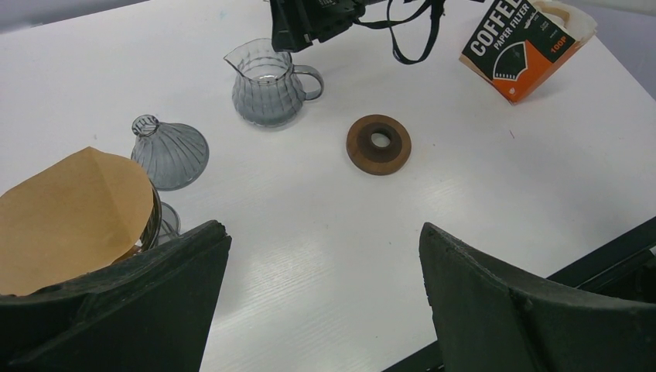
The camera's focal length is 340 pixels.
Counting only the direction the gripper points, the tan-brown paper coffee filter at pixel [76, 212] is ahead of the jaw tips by 65 millimeters.
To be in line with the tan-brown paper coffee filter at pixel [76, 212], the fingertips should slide 195 millimeters to the left.
